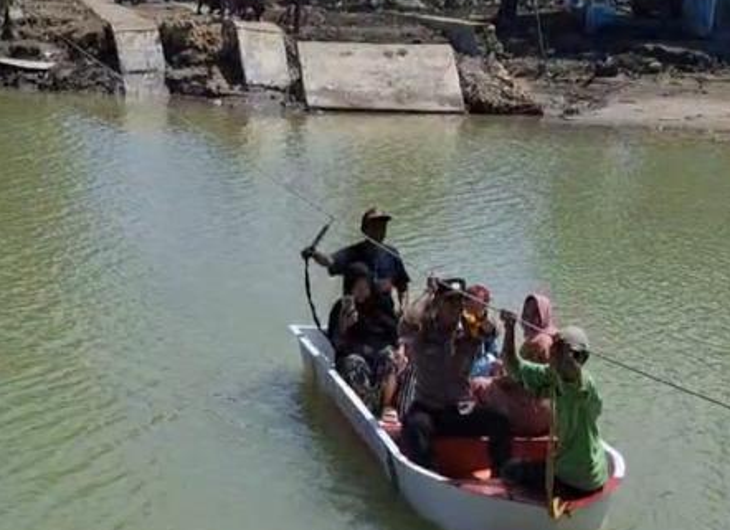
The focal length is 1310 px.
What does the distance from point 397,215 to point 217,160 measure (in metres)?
3.73

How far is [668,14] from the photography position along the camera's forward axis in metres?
28.1

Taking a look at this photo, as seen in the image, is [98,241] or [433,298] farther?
[98,241]

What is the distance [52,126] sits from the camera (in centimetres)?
1949

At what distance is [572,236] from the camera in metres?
14.0

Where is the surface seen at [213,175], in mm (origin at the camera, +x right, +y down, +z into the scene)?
(-1875, -1106, 16356)

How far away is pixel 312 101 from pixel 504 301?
11.5 metres

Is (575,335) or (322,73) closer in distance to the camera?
(575,335)

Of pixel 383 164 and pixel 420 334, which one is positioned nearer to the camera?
pixel 420 334

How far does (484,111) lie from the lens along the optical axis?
2236cm

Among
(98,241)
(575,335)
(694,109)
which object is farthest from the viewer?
(694,109)

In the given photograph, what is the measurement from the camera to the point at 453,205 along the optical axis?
49.5 feet

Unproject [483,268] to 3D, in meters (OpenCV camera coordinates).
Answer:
(1.12, 0.03, 12.48)

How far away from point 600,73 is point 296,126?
21.5 ft

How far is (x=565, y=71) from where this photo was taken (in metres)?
24.7

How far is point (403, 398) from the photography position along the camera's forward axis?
314 inches

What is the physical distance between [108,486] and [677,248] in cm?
771

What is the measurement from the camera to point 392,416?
7.86 meters

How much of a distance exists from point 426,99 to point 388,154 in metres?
4.28

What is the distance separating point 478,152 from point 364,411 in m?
11.3

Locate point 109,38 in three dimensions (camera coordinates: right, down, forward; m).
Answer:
(-4.62, -4.10, 23.95)

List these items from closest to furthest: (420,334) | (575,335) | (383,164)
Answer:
(575,335)
(420,334)
(383,164)

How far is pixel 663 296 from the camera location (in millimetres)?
11864
